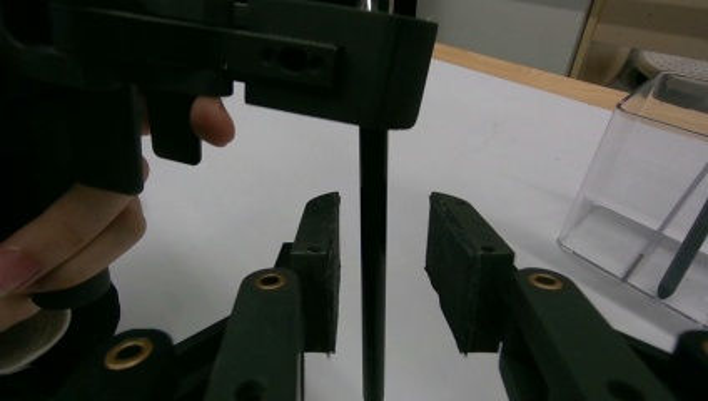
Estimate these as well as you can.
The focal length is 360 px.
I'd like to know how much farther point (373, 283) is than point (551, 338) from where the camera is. approximately 28 mm
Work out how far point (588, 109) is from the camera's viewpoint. approximately 363 mm
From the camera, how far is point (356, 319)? approximately 213 mm
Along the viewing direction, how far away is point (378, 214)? approximately 78 mm
